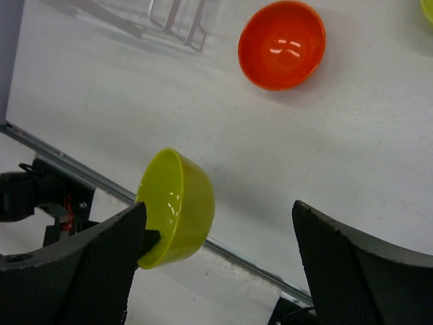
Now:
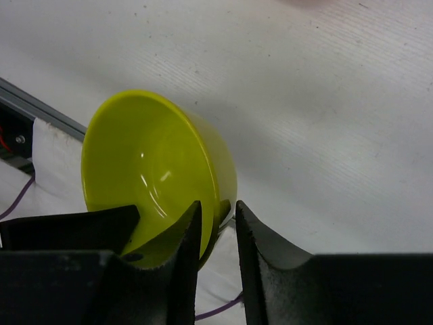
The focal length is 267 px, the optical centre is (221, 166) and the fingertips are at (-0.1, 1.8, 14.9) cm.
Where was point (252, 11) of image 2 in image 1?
[251, 107]
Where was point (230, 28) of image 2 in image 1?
[237, 117]
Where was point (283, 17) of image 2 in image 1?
[272, 109]
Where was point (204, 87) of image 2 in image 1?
[221, 157]
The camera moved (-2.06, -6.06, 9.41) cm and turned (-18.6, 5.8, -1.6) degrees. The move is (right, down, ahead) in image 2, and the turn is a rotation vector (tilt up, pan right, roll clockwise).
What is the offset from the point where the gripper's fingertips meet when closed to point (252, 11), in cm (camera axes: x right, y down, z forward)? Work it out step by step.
Match in image 1: (251, 107)
Lens distortion: small
Without the rotation = (251, 107) rotated by (18.6, -5.8, 1.6) degrees = (229, 7)
Disparity in x = 229 − 252 = -23 px
Pixels from centre = 229 − 221 = 8 px
Depth = (focal length × move right − pixels from centre × move ahead) / disparity = (267 × (-2.06) − 8 × 9.41) / (-23) = (-550.02 − 75.28) / (-23) = -625.3 / (-23) = 27.2 cm
Right of the camera ≈ 3.2 cm
Down from the camera ≈ -16.0 cm
From the fingertips = (right, down, depth) − fingertips = (3.2, -16.0, 27.2) − (-0.1, 1.8, 14.9) = (3.3, -17.8, 12.3) cm
If I closed now, would that point be between the fingertips? no
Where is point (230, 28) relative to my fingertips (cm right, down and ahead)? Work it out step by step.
Match in image 1: (237, 117)
Lens distortion: small
Without the rotation = (237, 117) rotated by (18.6, -5.8, 1.6) degrees = (213, 18)
Disparity in x = 213 − 230 = -17 px
Pixels from centre = 213 − 221 = -8 px
Depth = (focal length × move right − pixels from centre × move ahead) / disparity = (267 × (-2.06) − (-8) × 9.41) / (-17) = (-550.02 − (-75.28)) / (-17) = -474.74 / (-17) = 27.9 cm
Right of the camera ≈ 0.9 cm
Down from the camera ≈ -14.6 cm
From the fingertips = (right, down, depth) − fingertips = (0.9, -14.6, 27.9) − (-0.1, 1.8, 14.9) = (1.0, -16.4, 13.0) cm
If I closed now, would that point be between the fingertips? no
